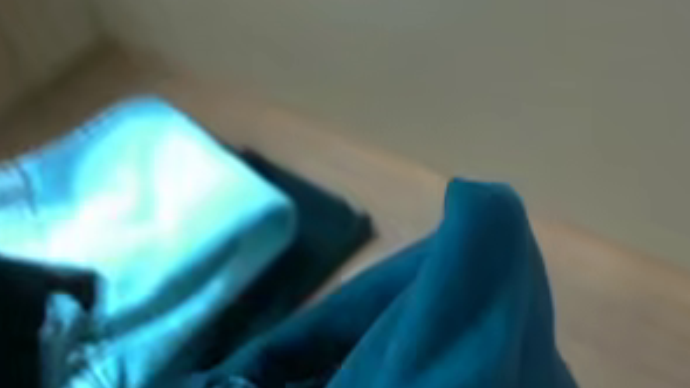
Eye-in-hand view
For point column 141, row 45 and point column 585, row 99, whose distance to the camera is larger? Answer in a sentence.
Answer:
Between point column 141, row 45 and point column 585, row 99, the greater distance from the camera belongs to point column 141, row 45.
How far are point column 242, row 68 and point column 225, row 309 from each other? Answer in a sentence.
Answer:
The real-world distance between point column 242, row 68 and point column 225, row 309 is approximately 11.9 inches.
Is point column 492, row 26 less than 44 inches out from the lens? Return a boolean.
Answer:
true
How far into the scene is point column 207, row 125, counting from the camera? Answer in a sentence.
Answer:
The camera's distance to point column 207, row 125 comes out to 31.7 inches.
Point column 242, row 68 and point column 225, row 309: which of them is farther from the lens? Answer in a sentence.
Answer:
Depth comparison of point column 242, row 68 and point column 225, row 309: the farther is point column 242, row 68.
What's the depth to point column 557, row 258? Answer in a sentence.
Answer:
Point column 557, row 258 has a depth from the camera of 24.4 inches.
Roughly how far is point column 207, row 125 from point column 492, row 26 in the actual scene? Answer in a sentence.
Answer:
The 3D distance between point column 207, row 125 and point column 492, row 26 comes to 14.1 inches.
